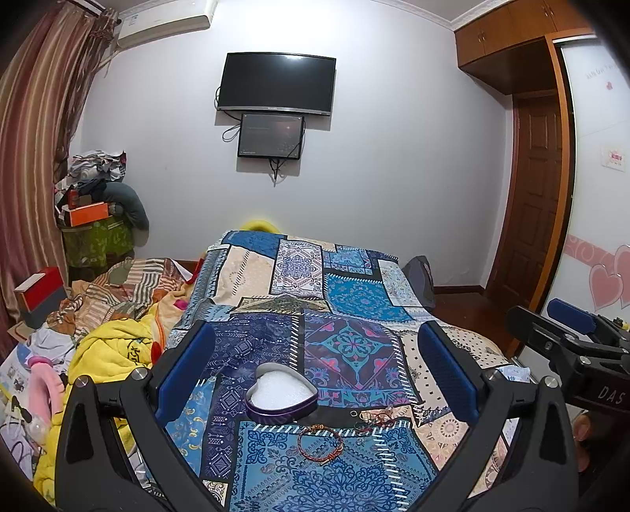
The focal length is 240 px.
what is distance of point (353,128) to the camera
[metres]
1.458 metres
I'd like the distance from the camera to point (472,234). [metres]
1.850 metres
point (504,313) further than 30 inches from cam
yes
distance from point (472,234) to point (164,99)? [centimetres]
271.9 centimetres
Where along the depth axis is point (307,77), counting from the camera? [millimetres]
1249 millimetres
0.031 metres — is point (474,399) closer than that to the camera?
no
